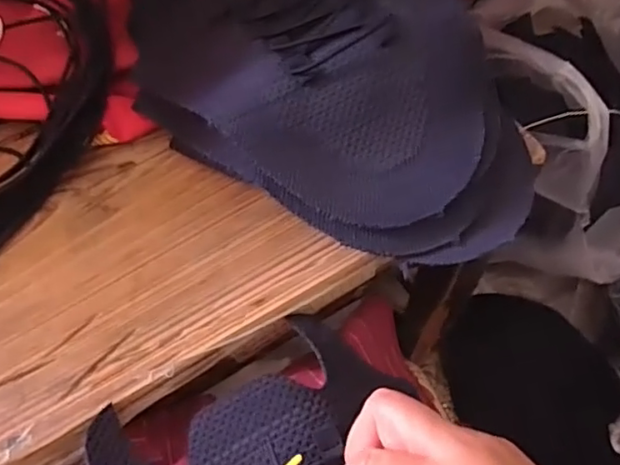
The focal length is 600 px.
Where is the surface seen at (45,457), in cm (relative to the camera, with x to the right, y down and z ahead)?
(-14.2, 12.1, 32.2)

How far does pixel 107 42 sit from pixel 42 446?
0.255 metres

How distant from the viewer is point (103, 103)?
1.285 feet

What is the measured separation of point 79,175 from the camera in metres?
0.387

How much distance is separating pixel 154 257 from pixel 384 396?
0.544ft

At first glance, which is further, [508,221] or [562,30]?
[562,30]

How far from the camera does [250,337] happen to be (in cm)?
35.2

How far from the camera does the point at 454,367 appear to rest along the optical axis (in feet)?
2.852

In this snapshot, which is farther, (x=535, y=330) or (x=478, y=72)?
(x=535, y=330)

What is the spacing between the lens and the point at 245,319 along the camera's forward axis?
342 mm

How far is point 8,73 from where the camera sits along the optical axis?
1.265 ft

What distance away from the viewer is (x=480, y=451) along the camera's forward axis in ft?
0.813

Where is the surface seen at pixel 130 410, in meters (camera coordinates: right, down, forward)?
(-0.098, 0.098, 0.329)

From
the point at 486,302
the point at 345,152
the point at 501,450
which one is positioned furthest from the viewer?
the point at 486,302

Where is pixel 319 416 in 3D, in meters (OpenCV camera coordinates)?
(0.005, 0.094, 0.303)

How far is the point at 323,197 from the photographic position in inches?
13.22

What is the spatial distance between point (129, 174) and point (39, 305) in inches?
3.84

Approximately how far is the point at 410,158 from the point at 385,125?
2.4cm

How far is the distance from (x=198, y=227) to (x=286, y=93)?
0.323 feet

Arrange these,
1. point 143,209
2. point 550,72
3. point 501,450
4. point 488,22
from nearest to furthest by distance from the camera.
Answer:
point 501,450
point 143,209
point 550,72
point 488,22

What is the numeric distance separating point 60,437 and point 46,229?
0.410 ft

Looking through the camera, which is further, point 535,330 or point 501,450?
point 535,330

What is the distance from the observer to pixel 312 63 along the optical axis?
34.0 centimetres
